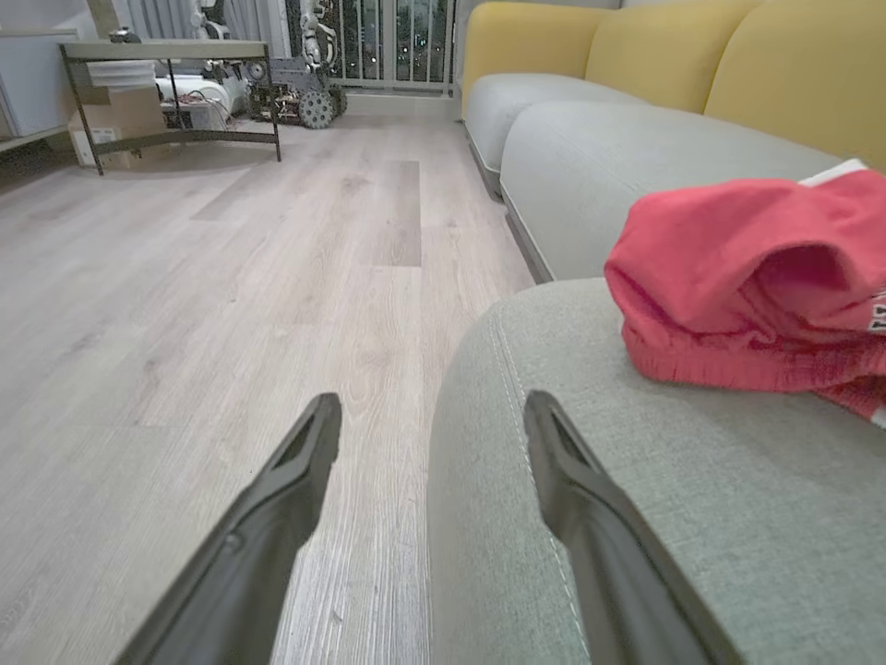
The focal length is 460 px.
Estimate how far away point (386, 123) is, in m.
3.17
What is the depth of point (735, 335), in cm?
23.2
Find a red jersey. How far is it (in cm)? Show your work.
Location: (761, 278)
Edge pixels: (804, 391), (857, 169)
Span in pixels = √((857 − 804)² + (391 − 169)²) = 228 px
Physical span ≈ 10.8 cm
Distance = focal length × physical span ÷ span in pixels = 460 × 10.8 ÷ 228 = 21.8 cm
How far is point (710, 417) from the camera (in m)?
0.23
